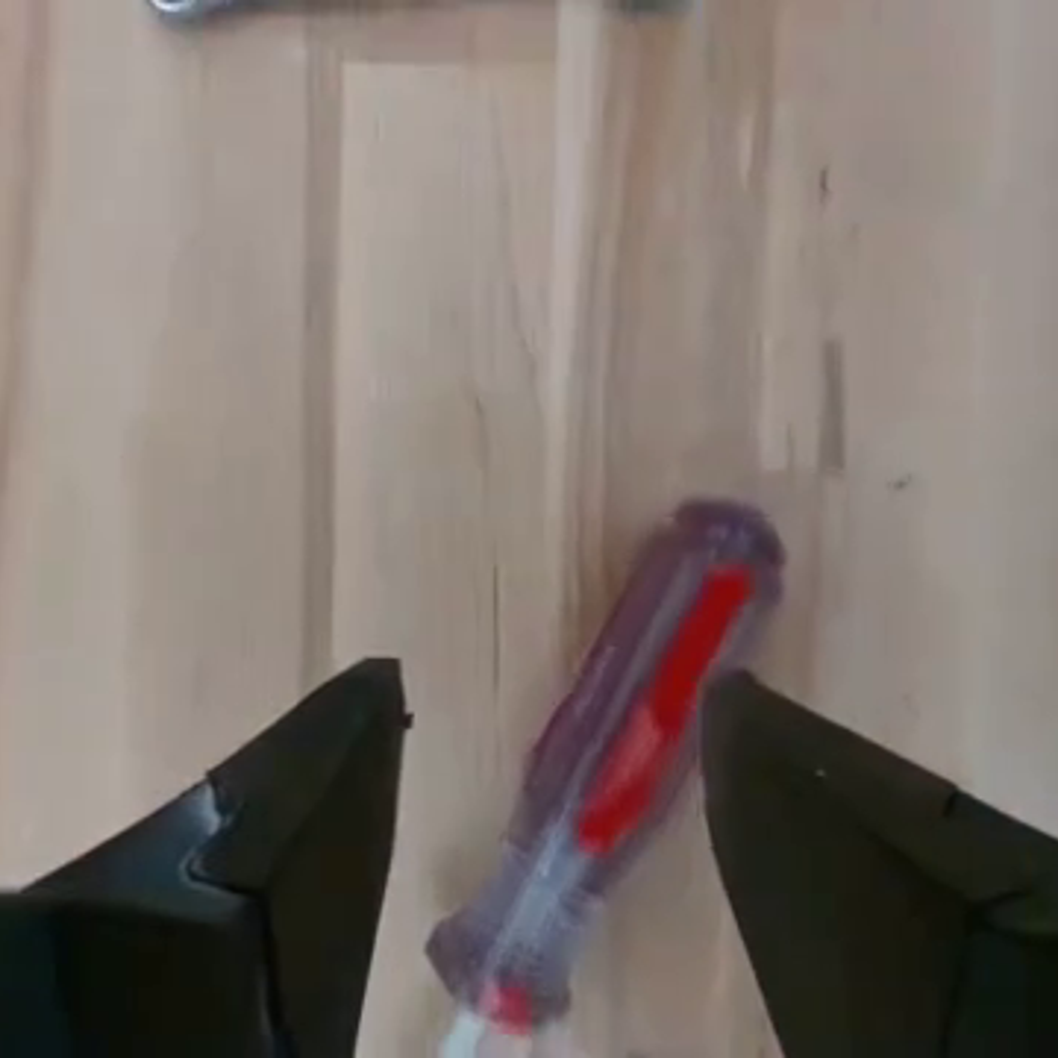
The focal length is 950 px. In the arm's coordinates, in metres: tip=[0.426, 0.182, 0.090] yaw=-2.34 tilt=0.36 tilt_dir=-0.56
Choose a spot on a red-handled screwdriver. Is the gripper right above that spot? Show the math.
Red-handled screwdriver: at (609, 747)
Where the gripper would land: (550, 615)
Error right in the image ≈ 0.012 m
Error up in the image ≈ -0.024 m
Image right, in the arm's axes = (cos(yaw), sin(yaw)) = (cos(-2.34), sin(-2.34)) = (-0.696, -0.718)
Image up, in the arm's axes = (-sin(yaw), cos(yaw)) = (0.718, -0.696)
Move = error right · image right + error up · image up = 0.012 · (-0.696, -0.718) + (-0.024) · (0.718, -0.696) = (-0.026, 0.008) m
Target = tip + move = (0.426, 0.182) + (-0.026, 0.008) = (0.400, 0.190) m
Distance to move = √((-0.026)² + 0.008²) = 0.027 m
Lined up (within 0.02 m)? 0.027 ≥ 0.02, so no
